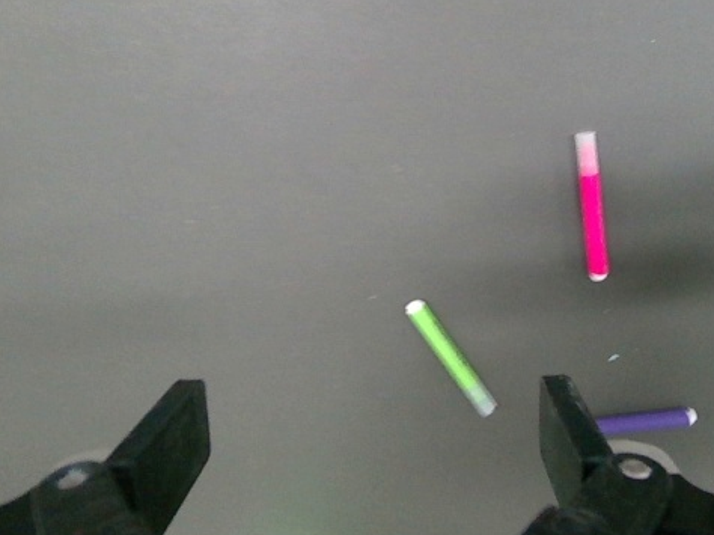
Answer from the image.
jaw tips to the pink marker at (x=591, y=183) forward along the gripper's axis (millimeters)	339
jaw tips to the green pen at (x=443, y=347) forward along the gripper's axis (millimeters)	361
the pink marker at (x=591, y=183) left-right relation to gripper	right
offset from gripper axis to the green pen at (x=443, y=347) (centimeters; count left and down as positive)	(-3.8, 10.8)
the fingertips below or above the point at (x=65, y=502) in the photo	above
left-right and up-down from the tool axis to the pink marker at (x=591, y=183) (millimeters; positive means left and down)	(-162, -44)
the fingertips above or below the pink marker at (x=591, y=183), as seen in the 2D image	below
